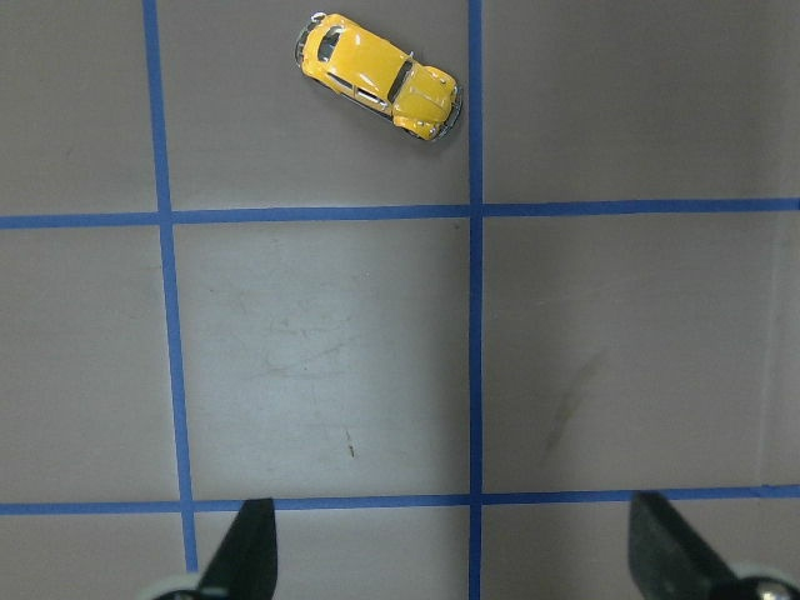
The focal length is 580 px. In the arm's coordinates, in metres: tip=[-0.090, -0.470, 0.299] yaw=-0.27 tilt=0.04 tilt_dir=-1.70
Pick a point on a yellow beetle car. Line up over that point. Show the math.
Yellow beetle car: at (338, 53)
Spot straight below the gripper: (416, 318)
Error right in the image ≈ -0.056 m
Error up in the image ≈ 0.197 m
Image right, in the arm's axes = (cos(yaw), sin(yaw)) = (cos(-0.27), sin(-0.27)) = (0.964, -0.267)
Image up, in the arm's axes = (-sin(yaw), cos(yaw)) = (0.267, 0.964)
Move = error right × image right + error up × image up = -0.056 × (0.964, -0.267) + 0.197 × (0.267, 0.964) = (-0.001, 0.205) m
Target = tip + move = (-0.090, -0.470) + (-0.001, 0.205) = (-0.091, -0.265) m
Length of the move = √((-0.001)² + 0.205²) = 0.205 m
Lined up before moving (within 0.02 m)? 0.205 ≥ 0.02, so no
